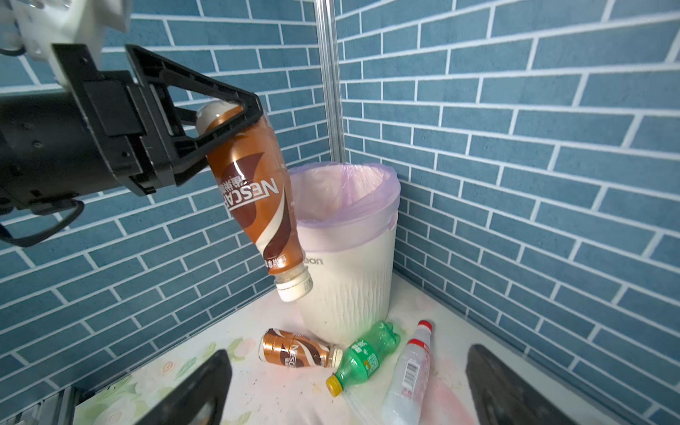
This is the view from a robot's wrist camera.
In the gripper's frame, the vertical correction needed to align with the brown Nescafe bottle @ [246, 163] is 2 in up.
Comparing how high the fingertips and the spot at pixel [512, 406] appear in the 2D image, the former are higher.
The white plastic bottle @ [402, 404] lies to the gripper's right.
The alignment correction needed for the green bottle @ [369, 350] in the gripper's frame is 2 in right and 12 in down.
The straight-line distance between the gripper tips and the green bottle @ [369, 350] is 16 in.
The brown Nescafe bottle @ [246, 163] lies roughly 6 in from the fingertips.
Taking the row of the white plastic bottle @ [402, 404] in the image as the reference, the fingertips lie above it.
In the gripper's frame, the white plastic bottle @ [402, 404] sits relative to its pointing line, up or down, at 13 in down.
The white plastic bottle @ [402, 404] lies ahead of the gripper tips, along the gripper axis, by 6 in.
